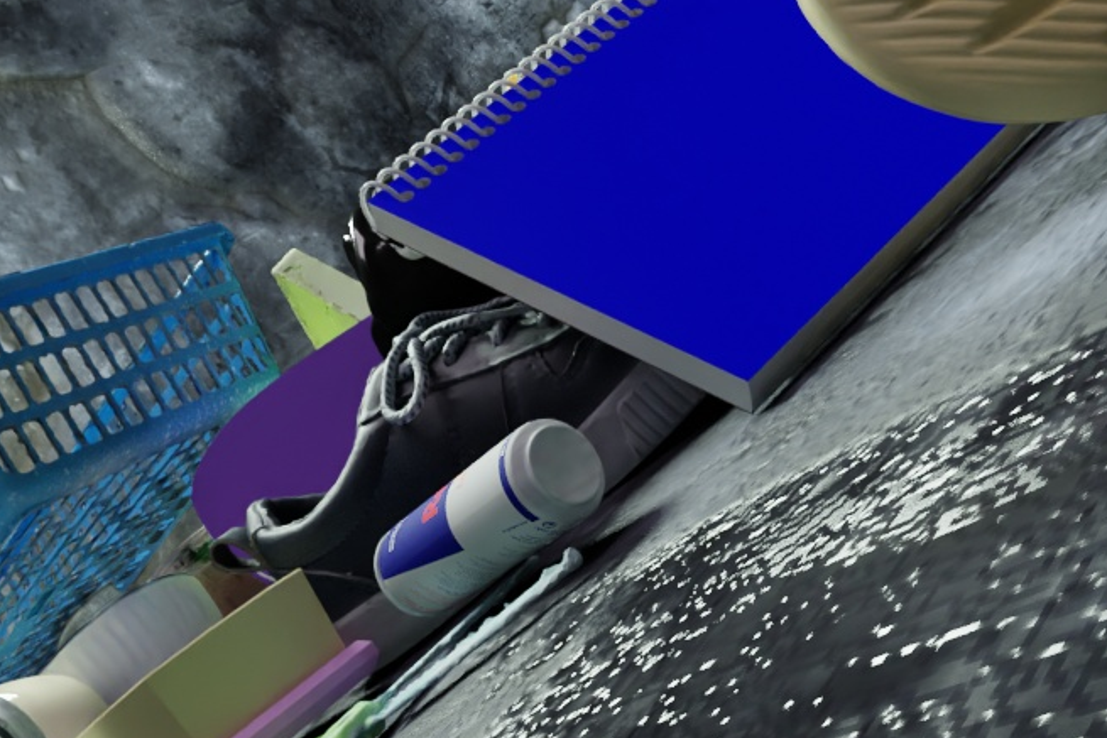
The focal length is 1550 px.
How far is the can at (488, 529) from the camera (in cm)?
47.5
